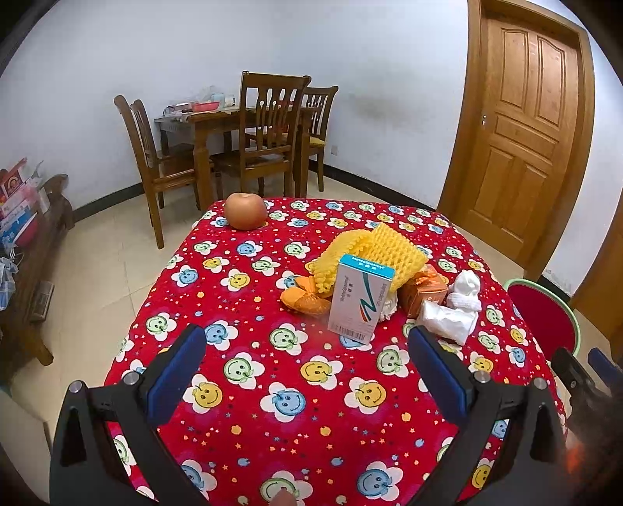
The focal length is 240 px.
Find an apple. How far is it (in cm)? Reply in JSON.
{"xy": [245, 216], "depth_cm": 38.8}
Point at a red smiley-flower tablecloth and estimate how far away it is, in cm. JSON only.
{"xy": [273, 350], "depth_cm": 22.5}
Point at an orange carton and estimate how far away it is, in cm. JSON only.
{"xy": [426, 290], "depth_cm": 24.4}
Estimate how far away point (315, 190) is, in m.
2.029
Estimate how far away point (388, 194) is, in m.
1.912
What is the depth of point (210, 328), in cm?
23.9
